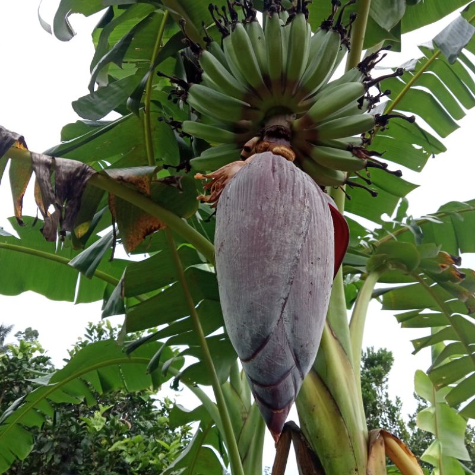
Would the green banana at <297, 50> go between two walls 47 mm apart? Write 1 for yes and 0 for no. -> 1
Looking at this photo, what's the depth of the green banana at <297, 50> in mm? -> 1011 mm
